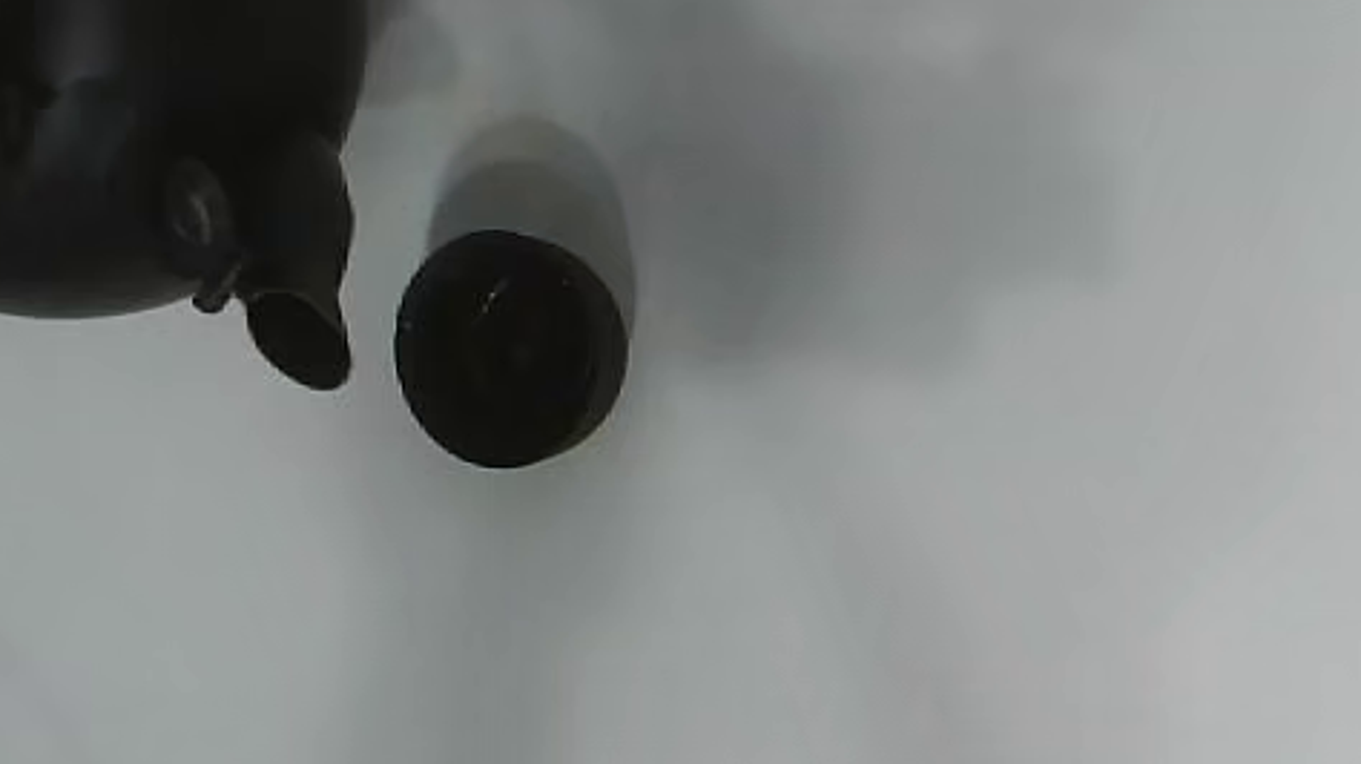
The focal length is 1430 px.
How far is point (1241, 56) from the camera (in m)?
0.29
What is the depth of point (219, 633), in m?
0.37
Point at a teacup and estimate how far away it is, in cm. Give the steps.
Position in the image: (515, 351)
Endpoints: (405, 298), (613, 403)
Apparent span = sqrt((613 - 405)^2 + (403 - 298)^2) = 233 px
Physical span: about 4.9 cm
Depth = focal length * physical span / apparent span = 1430 * 4.9 / 233 = 30.1 cm
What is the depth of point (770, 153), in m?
0.32
